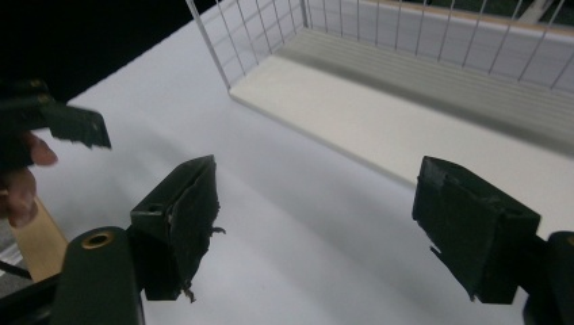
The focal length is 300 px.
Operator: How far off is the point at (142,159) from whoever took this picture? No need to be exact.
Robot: About 338 mm.
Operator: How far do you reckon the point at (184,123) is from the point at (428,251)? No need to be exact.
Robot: About 293 mm.
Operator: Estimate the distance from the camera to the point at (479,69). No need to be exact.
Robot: About 297 mm.
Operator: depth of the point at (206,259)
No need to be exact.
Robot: About 250 mm.
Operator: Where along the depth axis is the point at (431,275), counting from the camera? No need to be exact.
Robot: About 209 mm.
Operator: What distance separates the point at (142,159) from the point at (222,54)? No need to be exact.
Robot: About 197 mm.
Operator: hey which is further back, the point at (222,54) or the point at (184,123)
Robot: The point at (222,54).
